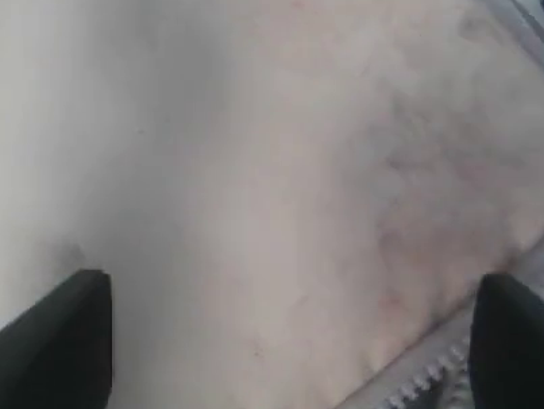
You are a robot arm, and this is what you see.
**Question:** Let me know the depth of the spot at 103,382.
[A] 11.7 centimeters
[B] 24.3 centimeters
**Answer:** [A] 11.7 centimeters

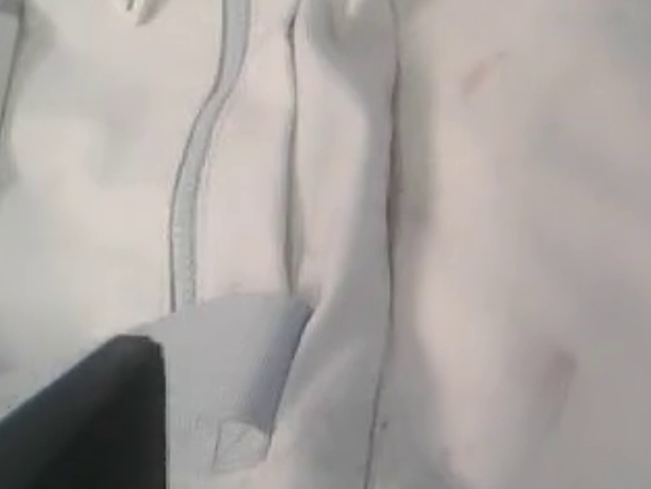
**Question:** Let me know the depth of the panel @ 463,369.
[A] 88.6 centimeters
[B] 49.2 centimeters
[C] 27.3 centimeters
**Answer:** [C] 27.3 centimeters

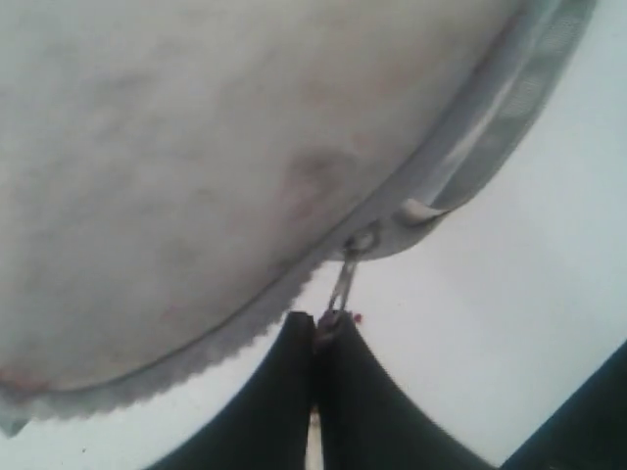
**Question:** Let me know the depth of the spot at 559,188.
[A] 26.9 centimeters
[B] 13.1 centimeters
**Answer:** [A] 26.9 centimeters

